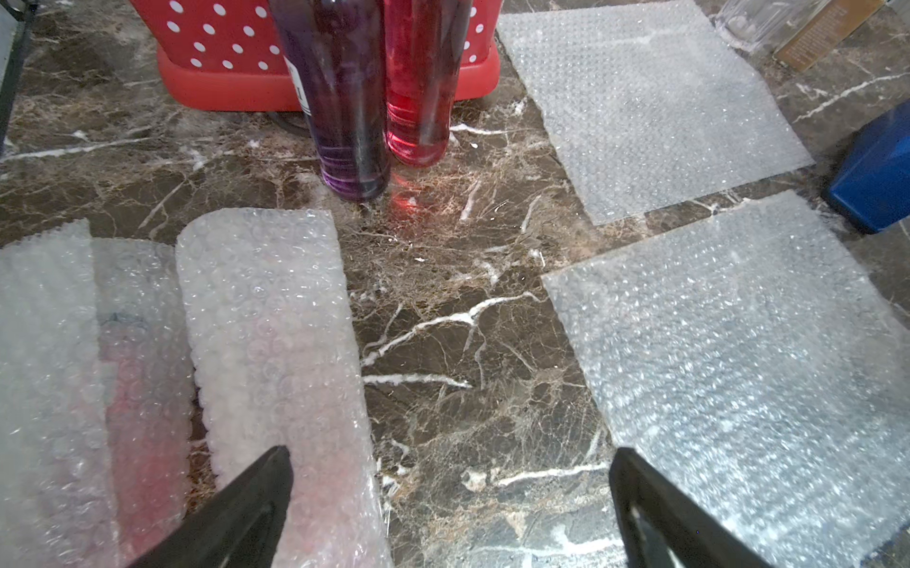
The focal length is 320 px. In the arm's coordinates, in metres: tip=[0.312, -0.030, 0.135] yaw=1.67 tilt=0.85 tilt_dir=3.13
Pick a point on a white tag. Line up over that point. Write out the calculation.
White tag: pixel (295, 75)
Where the gripper would land: (426, 438)
Error right in the picture: about -0.079 m
Error up in the picture: about 0.167 m
Picture right, in the arm's axes = (cos(yaw), sin(yaw)) = (cos(1.67), sin(1.67)) = (-0.099, 0.995)
Picture up, in the arm's axes = (-sin(yaw), cos(yaw)) = (-0.995, -0.099)
Move = error right * picture right + error up * picture up = -0.079 * (-0.099, 0.995) + 0.167 * (-0.995, -0.099) = (-0.158, -0.095) m
New position = tip + move = (0.312, -0.030) + (-0.158, -0.095) = (0.154, -0.125) m
Distance to move = sqrt((-0.158)^2 + (-0.095)^2) = 0.184 m
Lined up to begin with (within 0.02 m)? 0.184 >= 0.02, so no
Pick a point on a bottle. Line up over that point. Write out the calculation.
Bottle: pixel (330, 32)
Where the gripper would land: (426, 438)
Error right in the picture: about -0.056 m
Error up in the picture: about 0.165 m
Picture right, in the arm's axes = (cos(yaw), sin(yaw)) = (cos(1.67), sin(1.67)) = (-0.099, 0.995)
Picture up, in the arm's axes = (-sin(yaw), cos(yaw)) = (-0.995, -0.099)
Move = error right * picture right + error up * picture up = -0.056 * (-0.099, 0.995) + 0.165 * (-0.995, -0.099) = (-0.159, -0.072) m
New position = tip + move = (0.312, -0.030) + (-0.159, -0.072) = (0.153, -0.102) m
Distance to move = sqrt((-0.159)^2 + (-0.072)^2) = 0.175 m
Lined up to begin with (within 0.02 m)? 0.175 >= 0.02, so no
